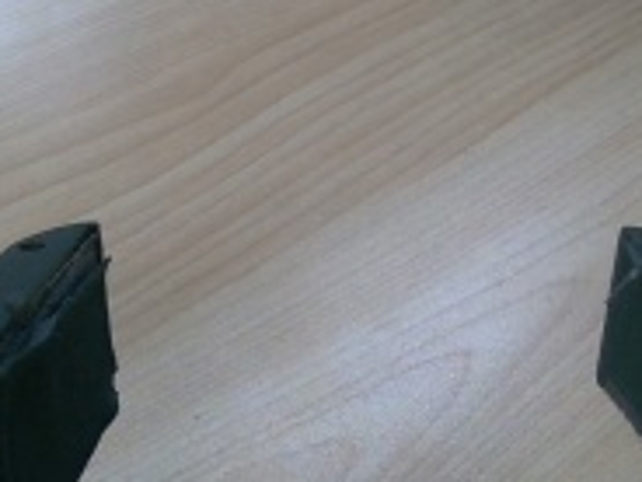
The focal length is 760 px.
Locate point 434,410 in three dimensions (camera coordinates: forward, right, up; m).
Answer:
(0.185, 0.028, -0.042)

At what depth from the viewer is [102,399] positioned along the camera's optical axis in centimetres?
10.8

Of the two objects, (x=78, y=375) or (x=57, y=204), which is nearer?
(x=78, y=375)

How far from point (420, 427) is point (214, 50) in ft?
0.494

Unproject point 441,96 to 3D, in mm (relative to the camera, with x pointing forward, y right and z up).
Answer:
(254, 40, 48)

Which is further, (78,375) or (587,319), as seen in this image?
(587,319)

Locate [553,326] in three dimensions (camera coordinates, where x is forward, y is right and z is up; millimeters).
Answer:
(202, 62, -23)

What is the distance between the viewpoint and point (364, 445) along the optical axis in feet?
0.588

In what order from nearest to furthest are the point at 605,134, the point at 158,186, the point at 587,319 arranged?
1. the point at 587,319
2. the point at 158,186
3. the point at 605,134

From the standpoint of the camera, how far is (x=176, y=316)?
0.199 meters

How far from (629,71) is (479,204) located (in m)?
0.086

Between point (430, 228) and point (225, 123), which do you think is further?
point (225, 123)

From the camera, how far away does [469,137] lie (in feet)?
0.799

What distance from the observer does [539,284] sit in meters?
0.209

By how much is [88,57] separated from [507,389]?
0.175 m

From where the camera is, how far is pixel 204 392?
186 mm

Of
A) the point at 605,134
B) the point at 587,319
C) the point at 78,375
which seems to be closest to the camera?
the point at 78,375

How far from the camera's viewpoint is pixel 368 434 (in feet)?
0.593

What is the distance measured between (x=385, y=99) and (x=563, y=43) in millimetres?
72

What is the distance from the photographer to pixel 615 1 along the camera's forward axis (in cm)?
29.0

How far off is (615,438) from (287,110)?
5.45 inches

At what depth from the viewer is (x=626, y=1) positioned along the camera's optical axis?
0.954 feet

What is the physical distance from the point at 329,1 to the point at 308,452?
174 millimetres
